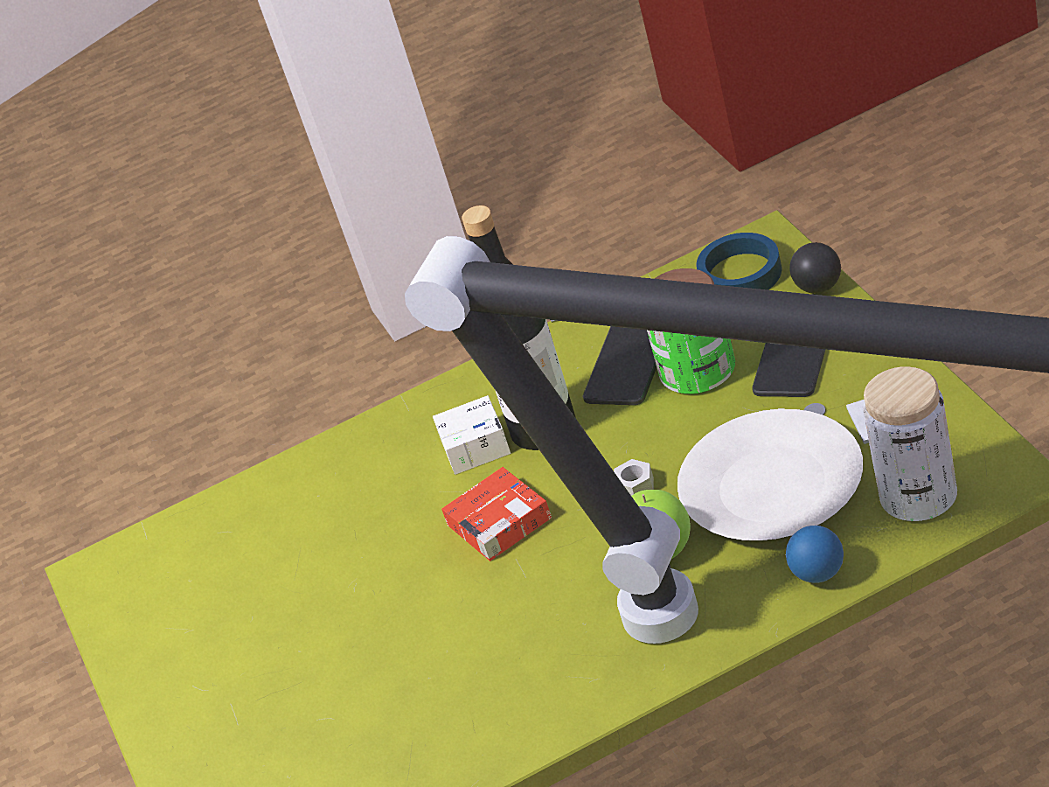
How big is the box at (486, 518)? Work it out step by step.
True size ≈ 9.1 cm
Edge pixels: (461, 537), (531, 488)
Size in the image = √((531 − 461)² + (537 − 488)²) = 85 px
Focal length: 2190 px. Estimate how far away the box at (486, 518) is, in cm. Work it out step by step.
Depth = focal length × true size ÷ size in the image = 2190 × 9.1 ÷ 85 = 234.5 cm
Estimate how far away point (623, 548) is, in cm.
209.7
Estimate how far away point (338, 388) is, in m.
3.722
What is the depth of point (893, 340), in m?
1.820
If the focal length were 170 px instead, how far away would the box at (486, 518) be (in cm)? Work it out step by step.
Depth = focal length × true size ÷ size in the image = 170 × 9.1 ÷ 85 = 18.2 cm
